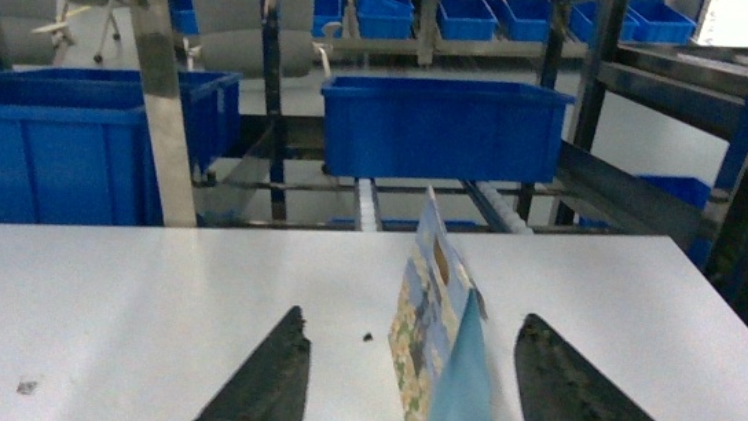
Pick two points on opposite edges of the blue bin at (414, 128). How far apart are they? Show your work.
Actual size ≈ 44.0 cm
Edges: (325, 125), (560, 133)
Apparent size = √((560 - 325)² + (133 - 125)²) = 235 px
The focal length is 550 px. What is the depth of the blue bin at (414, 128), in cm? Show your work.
Distance from the camera = focal length · actual size / apparent size = 550 · 44.0 / 235 = 103.0 cm
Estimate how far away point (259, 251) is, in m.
0.60
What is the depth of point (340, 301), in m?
0.53
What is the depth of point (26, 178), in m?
0.68
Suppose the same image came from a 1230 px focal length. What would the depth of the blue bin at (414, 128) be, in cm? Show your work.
Distance from the camera = focal length · actual size / apparent size = 1230 · 44.0 / 235 = 230.3 cm
